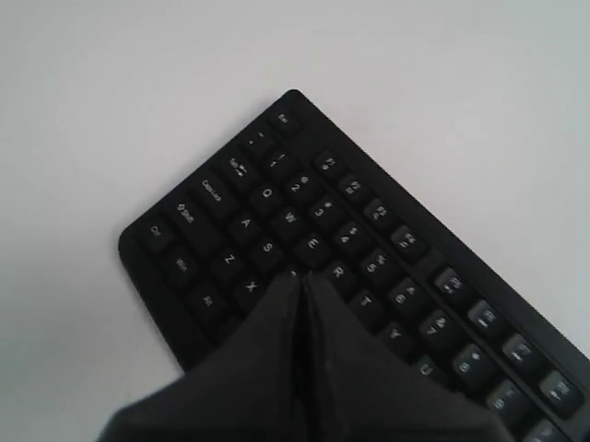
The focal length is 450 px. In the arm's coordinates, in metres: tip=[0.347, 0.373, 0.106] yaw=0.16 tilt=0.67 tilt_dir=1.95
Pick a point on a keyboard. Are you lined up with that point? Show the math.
Keyboard: at (289, 198)
Where the gripper would land if lowered straight down: (331, 334)
Offset right in the picture ~ -0.019 m
Offset up in the picture ~ 0.069 m
Picture right, in the arm's axes = (cos(yaw), sin(yaw)) = (cos(0.16), sin(0.16)) = (0.987, 0.159)
Picture up, in the arm's axes = (-sin(yaw), cos(yaw)) = (-0.159, 0.987)
Move = offset right * picture right + offset up * picture up = -0.019 * (0.987, 0.159) + 0.069 * (-0.159, 0.987) = (-0.030, 0.065) m
Goal = tip + move = (0.347, 0.373) + (-0.030, 0.065) = (0.317, 0.438) m
Distance to move = sqrt((-0.030)**2 + 0.065**2) = 0.072 m
Lined up (within 0.02 m)? 0.072 >= 0.02, so no
